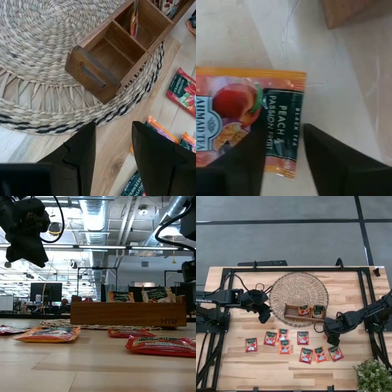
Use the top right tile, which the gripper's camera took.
The picture puts pixel (257, 33) at a depth of 0.09 meters.
Measured from the camera, the peach tea sachet at (235, 117) is 0.09 meters away.
The estimated depth of pixel (202, 106) from the camera is 0.09 meters.
Straight-line distance, the peach tea sachet at (235, 117) to pixel (274, 134): 0.02 meters.
The camera sees pixel (210, 123) at a depth of 0.09 meters.
In this image, the depth of pixel (281, 85) is roughly 0.09 meters.
